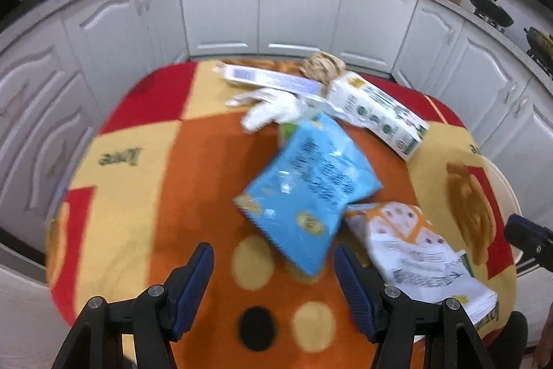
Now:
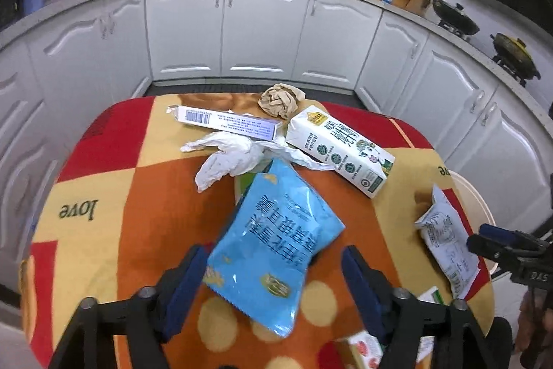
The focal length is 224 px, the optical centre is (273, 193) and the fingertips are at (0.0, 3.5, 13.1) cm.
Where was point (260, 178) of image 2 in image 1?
[306, 123]
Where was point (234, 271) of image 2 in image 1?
[272, 205]
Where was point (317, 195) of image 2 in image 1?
[357, 147]
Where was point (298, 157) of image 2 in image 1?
[340, 111]
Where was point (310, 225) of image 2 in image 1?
[350, 170]
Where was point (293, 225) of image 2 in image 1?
[334, 170]
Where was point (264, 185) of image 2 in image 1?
[309, 129]
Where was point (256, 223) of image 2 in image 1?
[298, 162]
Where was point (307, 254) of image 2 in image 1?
[346, 196]
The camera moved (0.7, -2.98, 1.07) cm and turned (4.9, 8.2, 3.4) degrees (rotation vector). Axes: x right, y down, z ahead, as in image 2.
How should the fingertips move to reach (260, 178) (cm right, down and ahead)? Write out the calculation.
Match in image 1: (306, 123)
Lens distortion: too large to triangulate
Estimated depth ≈ 16.6 cm
Right of the camera = (x - centre x) · depth / focal length = (260 - 273) · 16.6 / 224 = -1.0 cm
Down from the camera = (y - centre y) · depth / focal length = (178 - 193) · 16.6 / 224 = -1.1 cm
From the fingertips = (right, down, depth) - fingertips = (-1.0, -1.1, 16.6) - (0.0, 3.5, 13.1) = (-1.0, -4.6, 3.5) cm
Between the fingers? no
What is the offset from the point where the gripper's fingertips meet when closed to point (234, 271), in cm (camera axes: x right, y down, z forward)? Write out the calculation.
Match in image 1: (272, 205)
Lens distortion: too large to triangulate
Estimated depth ≈ 14.0 cm
Right of the camera ≈ -2.6 cm
Down from the camera ≈ 5.1 cm
From the fingertips = (right, down, depth) - fingertips = (-2.6, 5.1, 14.0) - (0.0, 3.5, 13.1) = (-2.6, 1.6, 0.9) cm
Between the fingers? no
